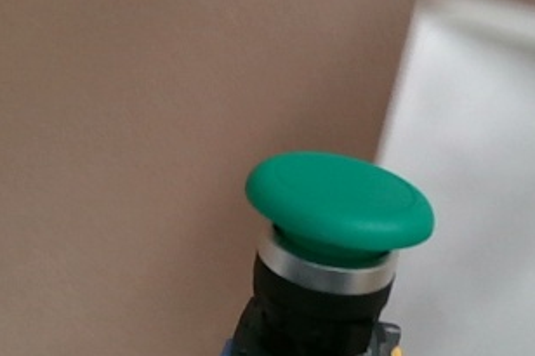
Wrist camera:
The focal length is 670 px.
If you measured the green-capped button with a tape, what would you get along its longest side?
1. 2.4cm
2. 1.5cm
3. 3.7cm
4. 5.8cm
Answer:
3. 3.7cm
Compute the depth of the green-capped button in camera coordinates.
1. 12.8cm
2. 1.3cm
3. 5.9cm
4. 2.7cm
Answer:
1. 12.8cm
